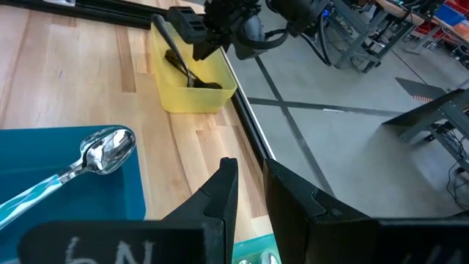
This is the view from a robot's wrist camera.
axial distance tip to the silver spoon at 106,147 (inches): 5
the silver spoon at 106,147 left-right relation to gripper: left
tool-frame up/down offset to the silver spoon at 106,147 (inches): down by 2
